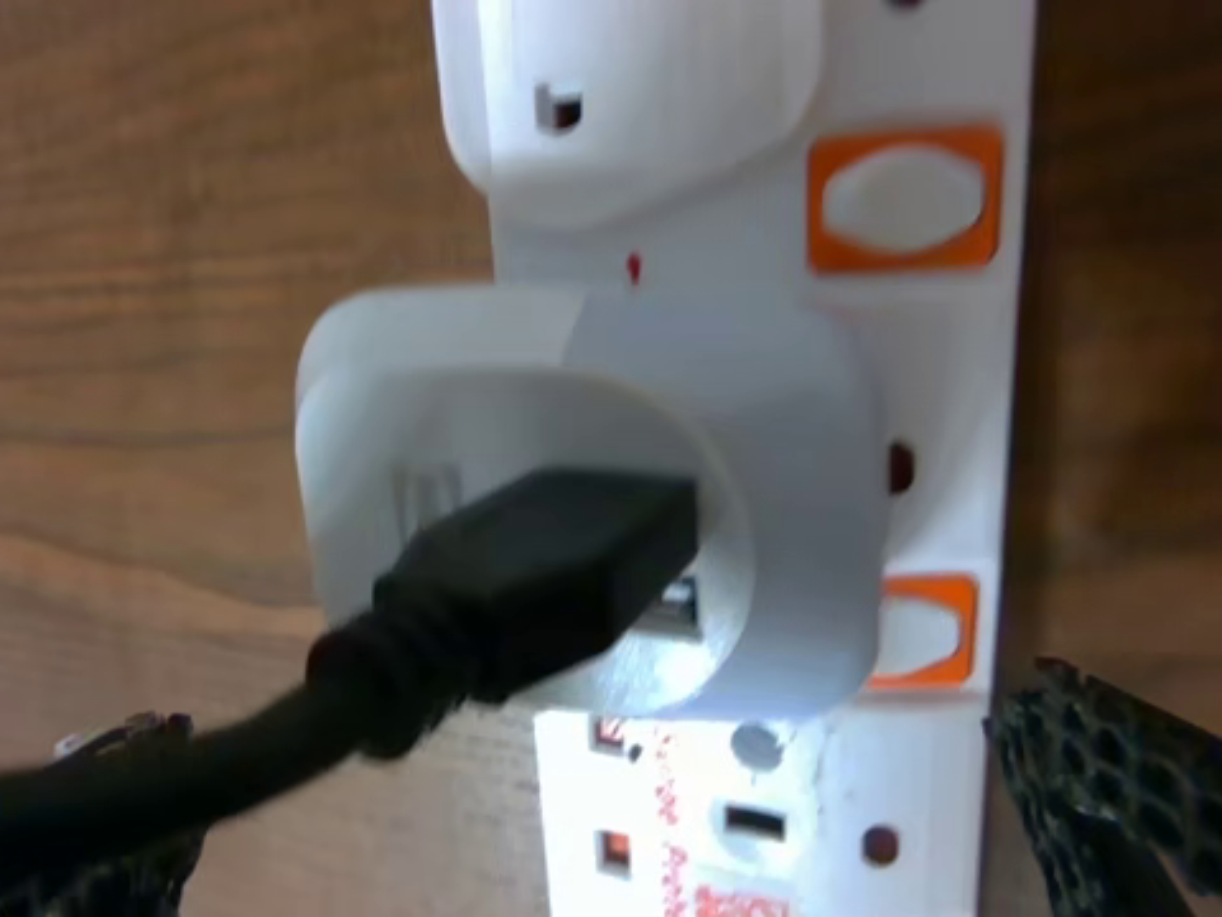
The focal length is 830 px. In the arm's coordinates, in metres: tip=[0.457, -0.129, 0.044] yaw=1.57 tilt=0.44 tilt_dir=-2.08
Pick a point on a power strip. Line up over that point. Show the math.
Power strip: pixel (711, 816)
Going straight down, the gripper lands at: (686, 591)
Offset right in the image ≈ 0.011 m
Offset up in the image ≈ -0.025 m
Image right, in the arm's axes = (cos(yaw), sin(yaw)) = (cos(1.57), sin(1.57)) = (0.001, 1.000)
Image up, in the arm's axes = (-sin(yaw), cos(yaw)) = (-1.000, 0.001)
Move = offset right × image right + offset up × image up = 0.011 × (0.001, 1.000) + (-0.025) × (-1.000, 0.001) = (0.025, 0.011) m
Target = tip + move = (0.457, -0.129) + (0.025, 0.011) = (0.482, -0.118) m
Distance to move = √(0.025² + 0.011²) = 0.027 m
Lined up to begin with (within 0.02 m)? 0.027 ≥ 0.02, so no
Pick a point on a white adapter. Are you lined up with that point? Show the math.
White adapter: pixel (474, 383)
Going straight down, the gripper lands at: (686, 591)
Offset right in the image ≈ -0.007 m
Offset up in the image ≈ 0.043 m
Image right, in the arm's axes = (cos(yaw), sin(yaw)) = (cos(1.57), sin(1.57)) = (0.001, 1.000)
Image up, in the arm's axes = (-sin(yaw), cos(yaw)) = (-1.000, 0.001)
Move = offset right × image right + offset up × image up = -0.007 × (0.001, 1.000) + 0.043 × (-1.000, 0.001) = (-0.043, -0.007) m
Target = tip + move = (0.457, -0.129) + (-0.043, -0.007) = (0.414, -0.136) m
Distance to move = √((-0.043)² + (-0.007)²) = 0.044 m
Lined up (within 0.02 m)? 0.044 ≥ 0.02, so no
